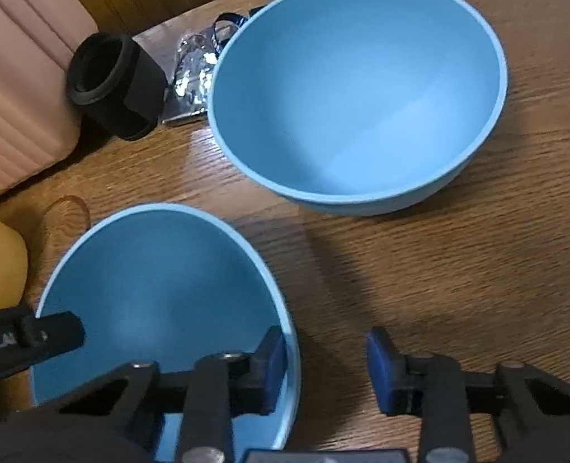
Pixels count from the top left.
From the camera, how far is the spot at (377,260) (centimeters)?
Roughly 22.0cm from the viewpoint.
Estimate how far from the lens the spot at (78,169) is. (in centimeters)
Depth: 31.9cm.
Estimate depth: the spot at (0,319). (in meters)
Roughly 0.115m from the viewpoint.
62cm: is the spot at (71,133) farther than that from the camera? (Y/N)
N
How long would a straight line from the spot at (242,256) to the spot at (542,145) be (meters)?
Looks like 0.187m.
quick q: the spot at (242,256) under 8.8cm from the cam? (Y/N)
N
